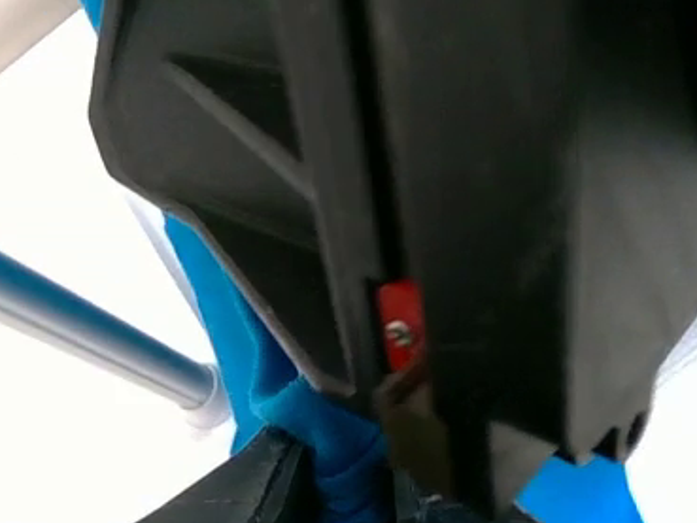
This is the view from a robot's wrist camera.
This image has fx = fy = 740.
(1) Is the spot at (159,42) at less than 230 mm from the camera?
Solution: yes
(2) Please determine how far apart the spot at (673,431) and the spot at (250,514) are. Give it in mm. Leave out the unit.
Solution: 301
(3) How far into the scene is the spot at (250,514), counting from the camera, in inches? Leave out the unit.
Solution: 3.2
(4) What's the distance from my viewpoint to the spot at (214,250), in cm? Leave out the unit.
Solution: 10.2
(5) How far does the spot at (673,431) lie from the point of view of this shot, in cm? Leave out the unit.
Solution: 33.1
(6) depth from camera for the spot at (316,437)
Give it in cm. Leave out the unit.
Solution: 11.0
